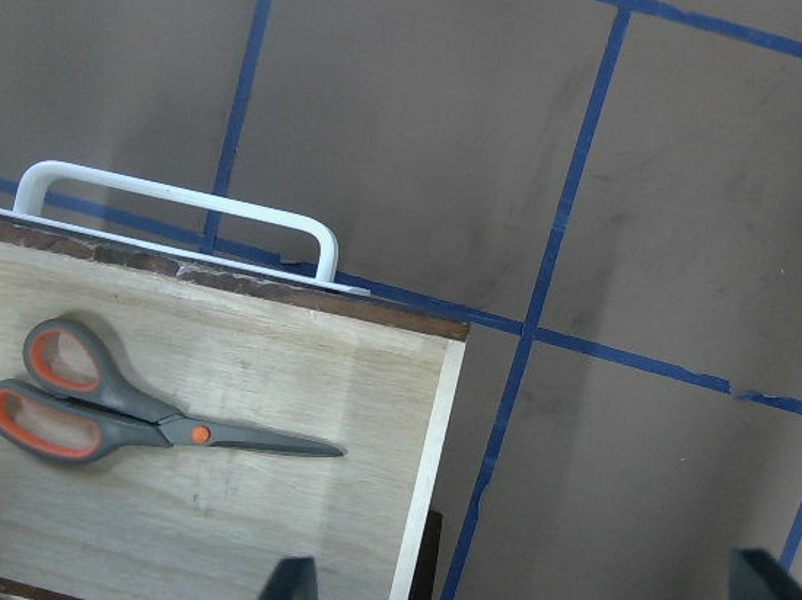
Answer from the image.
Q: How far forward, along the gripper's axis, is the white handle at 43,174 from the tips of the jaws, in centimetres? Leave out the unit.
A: 20
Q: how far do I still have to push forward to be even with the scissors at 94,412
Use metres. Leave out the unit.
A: 0.22
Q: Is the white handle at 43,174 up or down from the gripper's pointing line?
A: up
